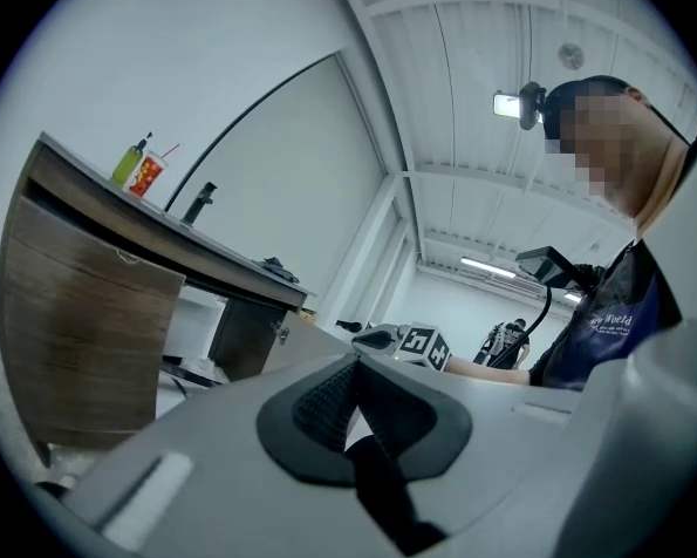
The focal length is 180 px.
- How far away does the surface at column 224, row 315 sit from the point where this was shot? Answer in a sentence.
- In camera coordinates, the surface at column 224, row 315 has a depth of 30.9 inches.
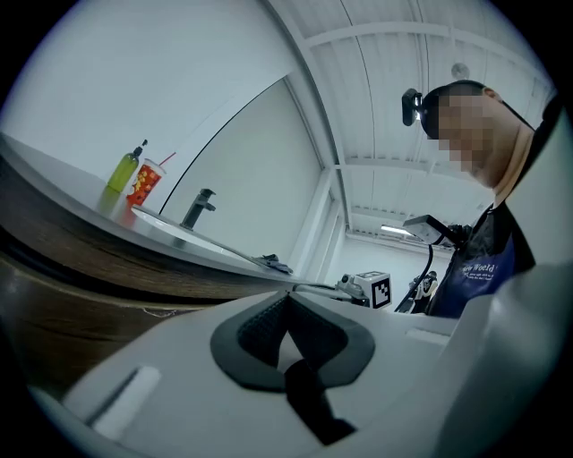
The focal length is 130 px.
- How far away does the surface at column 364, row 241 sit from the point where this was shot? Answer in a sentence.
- In camera coordinates, the surface at column 364, row 241 has a depth of 176.5 inches.
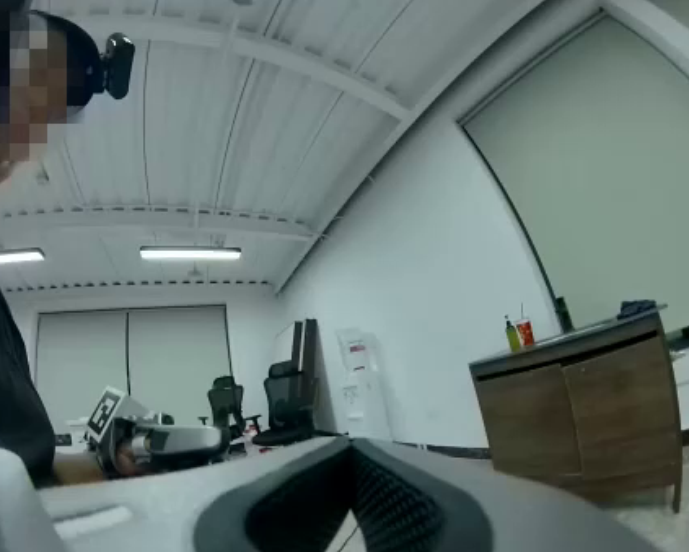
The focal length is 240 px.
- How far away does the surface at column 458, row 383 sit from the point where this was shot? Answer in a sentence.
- In camera coordinates, the surface at column 458, row 383 has a depth of 61.1 inches.
